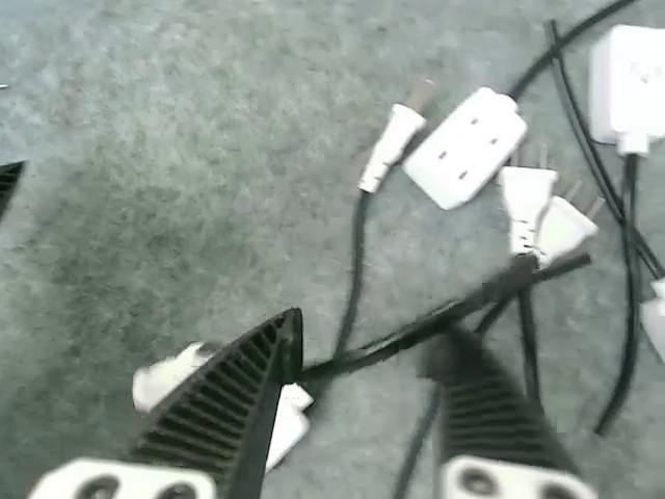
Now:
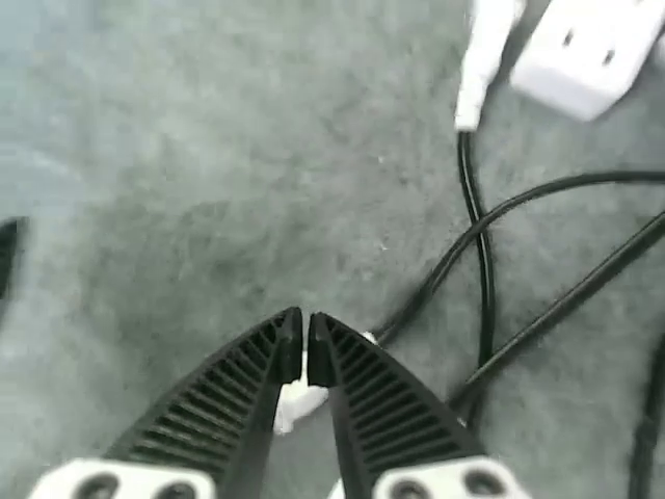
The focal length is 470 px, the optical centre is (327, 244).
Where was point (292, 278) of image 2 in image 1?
[213, 262]
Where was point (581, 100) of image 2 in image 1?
[441, 195]
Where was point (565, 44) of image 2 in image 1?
[440, 157]
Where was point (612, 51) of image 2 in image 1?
[466, 172]
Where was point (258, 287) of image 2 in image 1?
[184, 263]
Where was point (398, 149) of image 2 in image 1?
[317, 190]
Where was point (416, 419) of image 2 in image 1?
on the gripper
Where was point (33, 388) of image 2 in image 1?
out of view
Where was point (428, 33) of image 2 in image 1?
[359, 118]
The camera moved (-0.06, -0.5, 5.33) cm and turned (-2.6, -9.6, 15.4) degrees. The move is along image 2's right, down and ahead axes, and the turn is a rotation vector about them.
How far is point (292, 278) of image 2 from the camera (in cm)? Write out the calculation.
Same point in image 1: (213, 262)
Lens distortion: small
Without the rotation = (213, 262) rotated by (2.6, 9.6, -15.4) degrees = (299, 259)
Disparity in y = 259 - 278 = -19 px
Pixels from centre = 259 - 244 = 15 px
Depth = (focal length × move down - pixels from centre × move ahead) / disparity = (470 × (-0.5) - 15 × 5.33) / (-19) = (-235 - 79.95) / (-19) = -314.95 / (-19) = 16.6 cm
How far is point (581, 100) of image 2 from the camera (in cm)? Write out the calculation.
Same point in image 1: (441, 195)
Lens distortion: small
Without the rotation = (441, 195) rotated by (2.6, 9.6, -15.4) degrees = (507, 129)
Disparity in x = 507 - 581 = -74 px
Pixels from centre = 507 - 327 = 180 px
Depth = (focal length × move right - pixels from centre × move ahead) / disparity = (470 × (-0.06) - 180 × 5.33) / (-74) = (-28.2 - 959.4) / (-74) = -987.6 / (-74) = 13.3 cm
